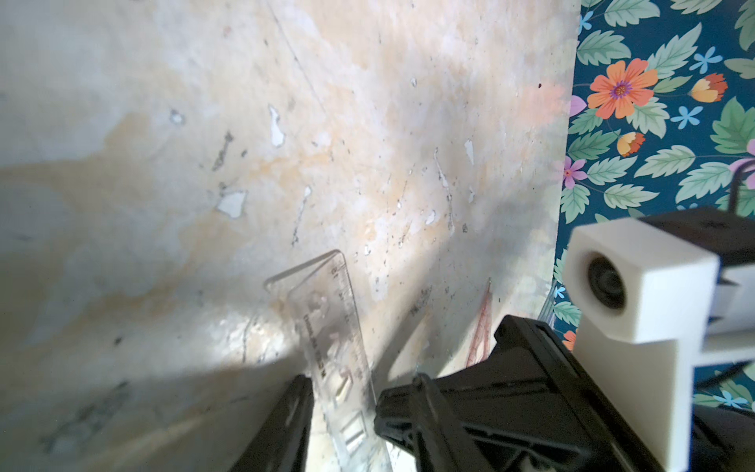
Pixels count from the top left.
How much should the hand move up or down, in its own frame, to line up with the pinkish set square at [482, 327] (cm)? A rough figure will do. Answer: Down 9 centimetres
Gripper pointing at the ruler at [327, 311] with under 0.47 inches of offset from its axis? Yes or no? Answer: No
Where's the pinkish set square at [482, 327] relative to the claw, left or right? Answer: Right
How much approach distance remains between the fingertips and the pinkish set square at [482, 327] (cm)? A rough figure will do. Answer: 12 centimetres
